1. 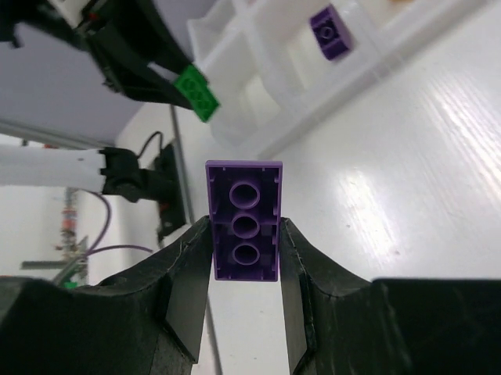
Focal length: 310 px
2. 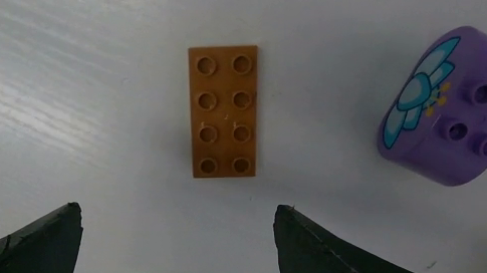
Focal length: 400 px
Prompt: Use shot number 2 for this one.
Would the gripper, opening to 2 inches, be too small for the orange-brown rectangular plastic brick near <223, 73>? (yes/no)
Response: no

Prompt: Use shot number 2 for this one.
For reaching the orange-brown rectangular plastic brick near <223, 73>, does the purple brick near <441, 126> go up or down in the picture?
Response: up

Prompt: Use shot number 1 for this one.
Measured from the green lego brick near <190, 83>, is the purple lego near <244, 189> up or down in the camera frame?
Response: down

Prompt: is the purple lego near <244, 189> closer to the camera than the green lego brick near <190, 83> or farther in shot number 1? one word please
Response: closer

